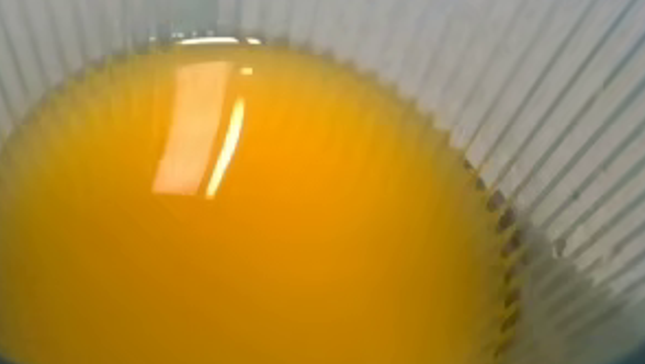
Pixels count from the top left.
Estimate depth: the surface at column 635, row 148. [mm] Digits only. 101
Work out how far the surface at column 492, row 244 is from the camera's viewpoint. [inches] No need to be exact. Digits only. 5
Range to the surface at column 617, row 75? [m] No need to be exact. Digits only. 0.11
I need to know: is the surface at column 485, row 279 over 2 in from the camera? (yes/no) yes
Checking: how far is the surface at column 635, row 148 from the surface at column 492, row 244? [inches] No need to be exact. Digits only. 1
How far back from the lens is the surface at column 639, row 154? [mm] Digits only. 100
